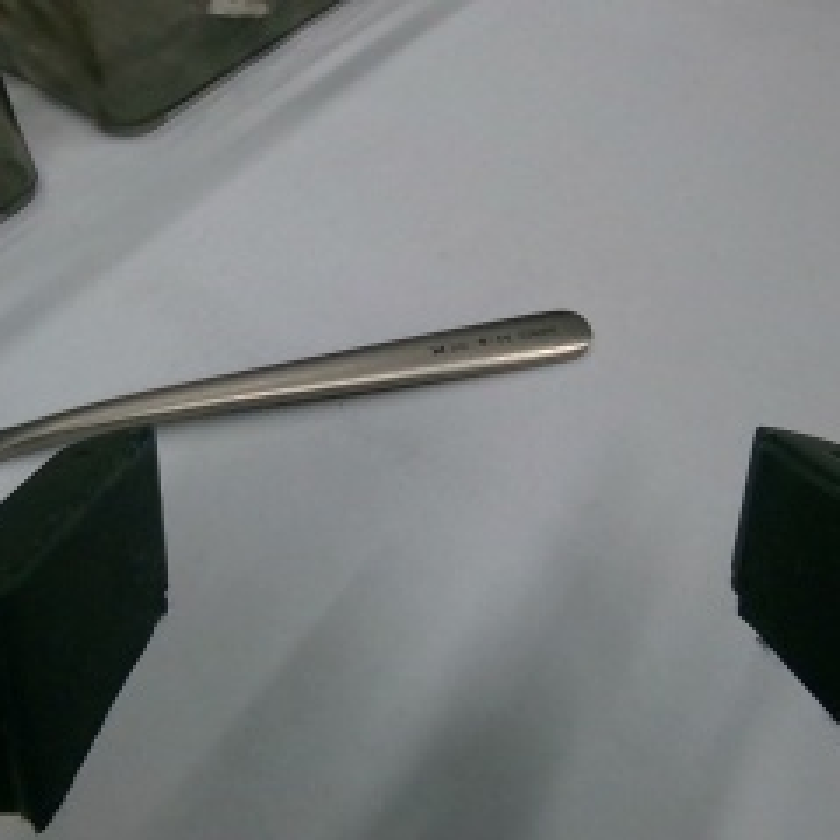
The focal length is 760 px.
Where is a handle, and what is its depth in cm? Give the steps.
Position in the image: (537, 341)
Edges: (1, 437), (590, 330)
Span in the image = √((590 − 1)² + (437 − 330)²) = 599 px
Actual span ≈ 12.7 cm
Distance = focal length × actual span / span in the image = 760 × 12.7 / 599 = 16.1 cm
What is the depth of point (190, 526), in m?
0.143
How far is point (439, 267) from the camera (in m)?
0.186
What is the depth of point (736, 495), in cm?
15.4
